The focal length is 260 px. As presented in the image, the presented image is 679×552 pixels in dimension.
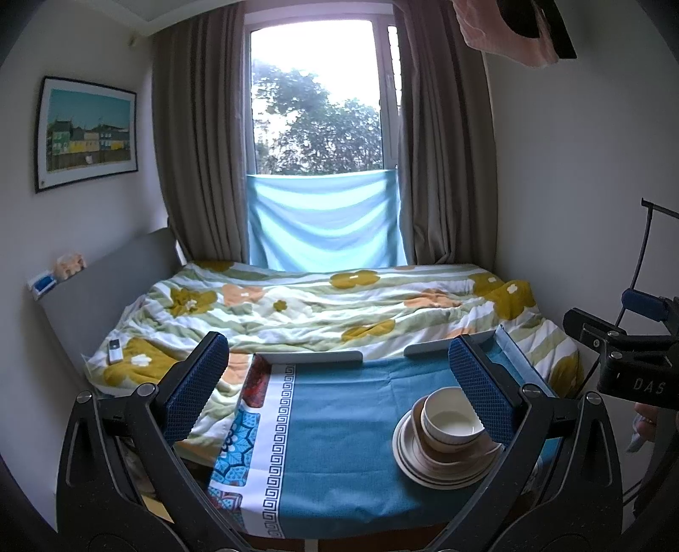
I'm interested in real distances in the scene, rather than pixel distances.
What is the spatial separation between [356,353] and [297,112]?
1596 mm

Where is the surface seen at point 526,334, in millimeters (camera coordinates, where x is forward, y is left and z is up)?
(889, -812, -320)

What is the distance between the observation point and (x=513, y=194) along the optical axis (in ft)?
4.355

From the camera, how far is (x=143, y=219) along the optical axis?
1341mm

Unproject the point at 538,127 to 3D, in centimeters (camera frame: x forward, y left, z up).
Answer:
(93.8, -105.0, 70.4)

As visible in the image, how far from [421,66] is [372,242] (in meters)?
1.254

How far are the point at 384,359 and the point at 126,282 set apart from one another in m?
1.266

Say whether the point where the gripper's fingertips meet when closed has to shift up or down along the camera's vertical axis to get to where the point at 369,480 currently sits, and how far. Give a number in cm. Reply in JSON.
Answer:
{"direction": "down", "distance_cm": 34.4}

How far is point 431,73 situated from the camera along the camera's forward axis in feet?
4.049

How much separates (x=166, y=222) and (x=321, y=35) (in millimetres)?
1774

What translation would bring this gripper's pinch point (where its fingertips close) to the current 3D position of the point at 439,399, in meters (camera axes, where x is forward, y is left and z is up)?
(0.212, -0.155, -0.180)

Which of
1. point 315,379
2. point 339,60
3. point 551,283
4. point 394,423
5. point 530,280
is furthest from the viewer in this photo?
point 339,60

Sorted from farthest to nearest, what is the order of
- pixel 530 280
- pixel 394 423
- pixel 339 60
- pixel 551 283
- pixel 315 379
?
pixel 339 60
pixel 530 280
pixel 551 283
pixel 315 379
pixel 394 423

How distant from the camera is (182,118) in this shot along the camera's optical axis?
1346 millimetres

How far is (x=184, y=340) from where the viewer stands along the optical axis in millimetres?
957

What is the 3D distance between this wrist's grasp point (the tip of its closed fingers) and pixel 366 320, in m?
1.087

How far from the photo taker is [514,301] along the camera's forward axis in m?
1.019

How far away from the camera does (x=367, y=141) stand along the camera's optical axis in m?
1.653

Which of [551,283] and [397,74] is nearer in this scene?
[551,283]

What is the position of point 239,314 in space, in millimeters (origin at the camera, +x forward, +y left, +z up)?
(1246, 508, -272)

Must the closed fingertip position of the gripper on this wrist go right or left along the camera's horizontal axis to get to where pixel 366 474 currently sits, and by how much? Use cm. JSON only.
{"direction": "right", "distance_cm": 4.8}

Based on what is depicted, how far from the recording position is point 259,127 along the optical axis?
1.591m

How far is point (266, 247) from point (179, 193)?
72.6 centimetres

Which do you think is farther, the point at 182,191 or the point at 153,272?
the point at 182,191

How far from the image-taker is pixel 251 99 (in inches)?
59.11

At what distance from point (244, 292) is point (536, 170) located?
5.916ft

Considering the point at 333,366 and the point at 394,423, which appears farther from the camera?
the point at 333,366
